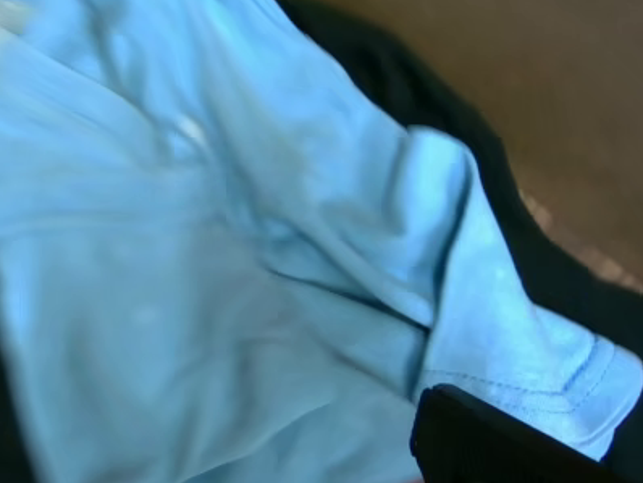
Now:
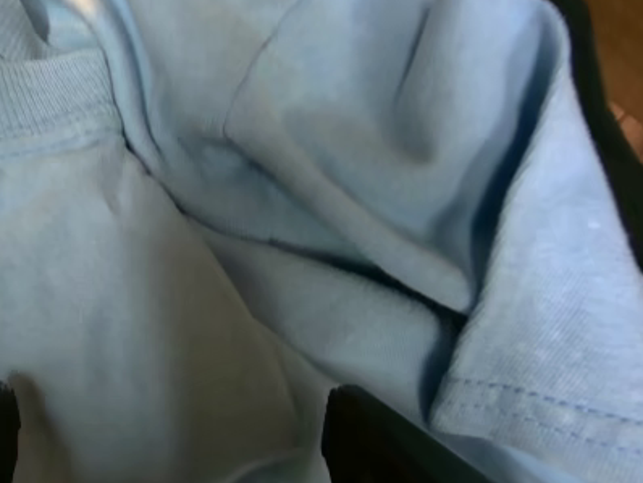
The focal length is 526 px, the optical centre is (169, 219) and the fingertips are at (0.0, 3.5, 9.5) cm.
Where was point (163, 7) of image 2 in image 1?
[245, 139]
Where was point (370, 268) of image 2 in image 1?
[372, 300]
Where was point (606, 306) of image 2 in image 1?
[510, 322]
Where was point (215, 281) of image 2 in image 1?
[280, 304]
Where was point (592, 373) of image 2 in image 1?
[504, 363]
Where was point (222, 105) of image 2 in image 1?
[281, 199]
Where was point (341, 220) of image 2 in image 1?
[354, 270]
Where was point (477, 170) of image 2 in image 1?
[432, 241]
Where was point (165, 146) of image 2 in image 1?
[245, 222]
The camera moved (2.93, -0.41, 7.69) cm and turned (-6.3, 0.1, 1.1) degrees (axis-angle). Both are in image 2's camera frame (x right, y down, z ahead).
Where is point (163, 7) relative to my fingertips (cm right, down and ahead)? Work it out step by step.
In image 1: (245, 139)
Lens distortion: small
Corrected for the turn = (245, 139) rotated by (6.3, -0.1, -1.1) degrees = (244, 77)
Parallax in x = 244 − 163 = 81 px
Pixels from centre = 244 − 169 = 75 px
Depth = (focal length × move right − pixels from centre × move ahead) ÷ parallax = (526 × 2.93 − 75 × 7.69) ÷ 81 = (1541.18 − 576.75) ÷ 81 = 964.43 ÷ 81 = 11.9 cm
Right of the camera = (x − centre x) × depth ÷ focal length = (163 − 169) × 11.9 ÷ 526 = -0.1 cm
Down from the camera = (y − centre y) × depth ÷ focal length = (7 − 219) × 11.9 ÷ 526 = -4.8 cm
From the fingertips = (right, down, depth) − fingertips = (-0.1, -4.8, 11.9) − (0.0, 3.5, 9.5) = (-0.1, -8.3, 2.4) cm
Would closing now pinch that exact spot? no
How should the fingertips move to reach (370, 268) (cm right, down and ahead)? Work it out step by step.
In image 1: (372, 300)
Lens distortion: small
Corrected for the turn = (372, 300) rotated by (6.3, -0.1, -1.1) degrees = (370, 238)
Parallax in y = 238 − 268 = -30 px
Pixels from centre = 238 − 219 = 19 px
Depth = (focal length × move down − pixels from centre × move ahead) ÷ parallax = (526 × (-0.41) − 19 × 7.69) ÷ (-30) = (-215.66 − 146.11) ÷ (-30) = -361.77 ÷ (-30) = 12.1 cm
Right of the camera = (x − centre x) × depth ÷ focal length = (370 − 169) × 12.1 ÷ 526 = 4.6 cm
Down from the camera = (y − centre y) × depth ÷ focal length = (268 − 219) × 12.1 ÷ 526 = 1.1 cm
From the fingertips = (right, down, depth) − fingertips = (4.6, 1.1, 12.1) − (0.0, 3.5, 9.5) = (4.6, -2.4, 2.6) cm
Would closing now pinch that exact spot? no
